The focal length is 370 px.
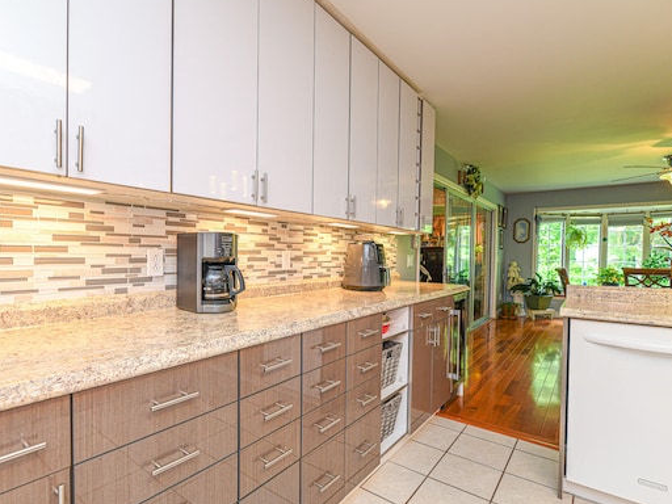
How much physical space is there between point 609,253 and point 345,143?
674 cm

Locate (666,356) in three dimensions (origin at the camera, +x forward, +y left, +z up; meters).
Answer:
(1.55, -1.40, -0.45)

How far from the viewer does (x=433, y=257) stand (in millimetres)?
4242

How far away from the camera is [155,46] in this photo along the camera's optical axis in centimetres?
118

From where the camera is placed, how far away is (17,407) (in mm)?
684

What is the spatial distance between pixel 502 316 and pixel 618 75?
5.00m

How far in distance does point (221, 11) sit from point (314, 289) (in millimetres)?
1514

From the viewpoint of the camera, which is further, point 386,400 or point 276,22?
point 386,400

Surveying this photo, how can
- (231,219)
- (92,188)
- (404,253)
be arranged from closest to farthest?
(92,188), (231,219), (404,253)

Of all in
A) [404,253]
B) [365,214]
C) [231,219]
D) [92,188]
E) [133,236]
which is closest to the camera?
[92,188]

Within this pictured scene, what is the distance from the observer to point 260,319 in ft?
4.49

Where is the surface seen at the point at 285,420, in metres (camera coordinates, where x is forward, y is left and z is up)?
(1.28, 0.18, -0.60)

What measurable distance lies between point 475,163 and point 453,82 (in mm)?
2587

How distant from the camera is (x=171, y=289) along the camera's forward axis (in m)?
1.58

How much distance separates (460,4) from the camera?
189 cm

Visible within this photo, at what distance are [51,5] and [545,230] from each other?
25.9 ft

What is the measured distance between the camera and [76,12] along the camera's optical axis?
1006 mm

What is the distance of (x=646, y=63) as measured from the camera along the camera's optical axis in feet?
7.94

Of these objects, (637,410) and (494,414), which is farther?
(494,414)

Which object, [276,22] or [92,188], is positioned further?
[276,22]

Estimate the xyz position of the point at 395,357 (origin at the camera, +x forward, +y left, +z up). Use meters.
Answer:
(2.10, -0.34, -0.61)

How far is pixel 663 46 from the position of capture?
7.30 feet

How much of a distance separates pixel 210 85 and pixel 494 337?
5.00 metres
